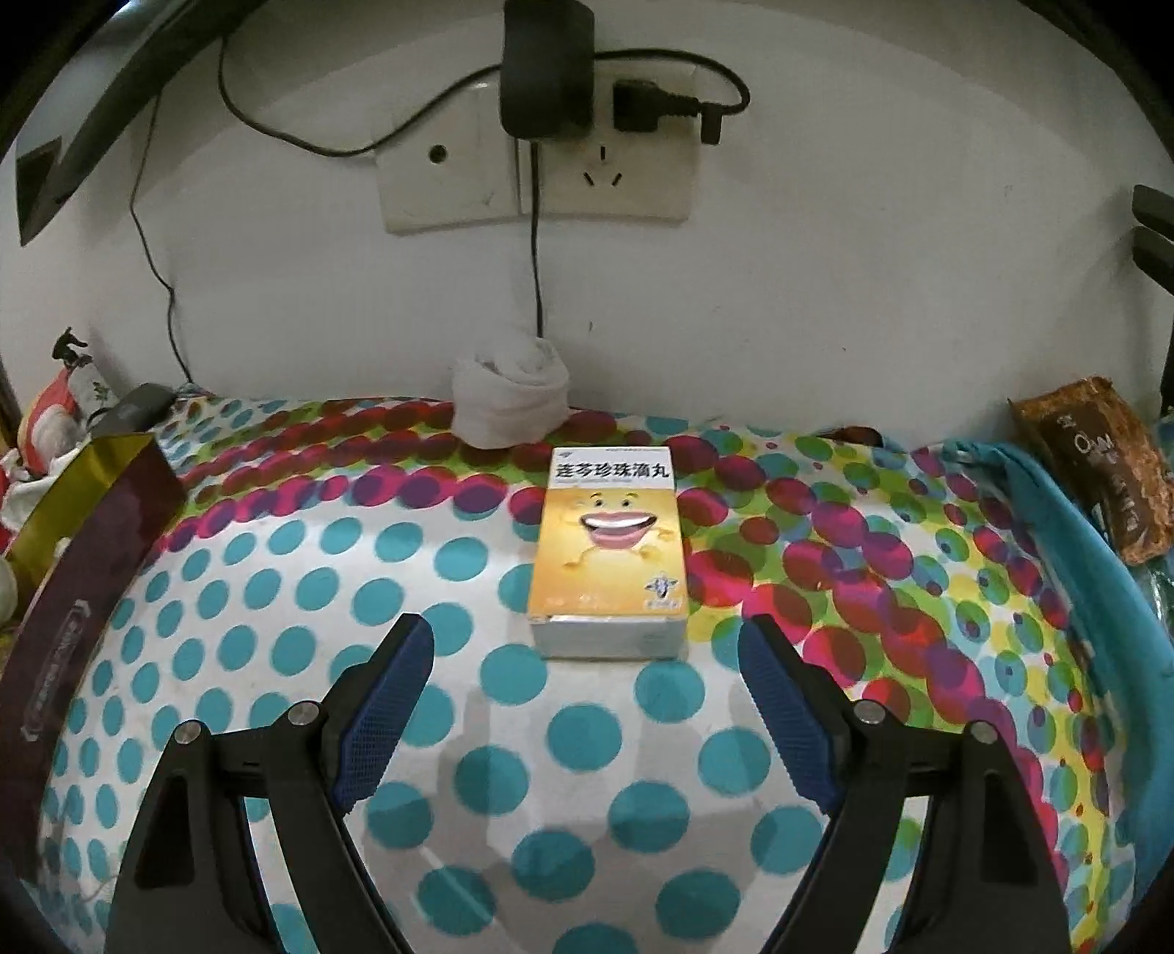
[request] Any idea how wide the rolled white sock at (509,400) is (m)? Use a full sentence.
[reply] The real width of the rolled white sock at (509,400) is roughly 0.071 m.
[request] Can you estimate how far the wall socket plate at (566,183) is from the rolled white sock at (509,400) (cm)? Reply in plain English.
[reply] Straight-line distance, the rolled white sock at (509,400) to the wall socket plate at (566,183): 11.5 cm.
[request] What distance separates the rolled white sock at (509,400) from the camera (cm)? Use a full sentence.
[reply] The depth of the rolled white sock at (509,400) is 21.8 cm.
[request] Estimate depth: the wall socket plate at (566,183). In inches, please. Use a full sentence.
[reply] Seen from the camera, the wall socket plate at (566,183) lies at a depth of 7.2 in.
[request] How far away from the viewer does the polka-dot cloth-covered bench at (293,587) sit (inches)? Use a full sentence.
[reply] The polka-dot cloth-covered bench at (293,587) is at a depth of 7.0 in.
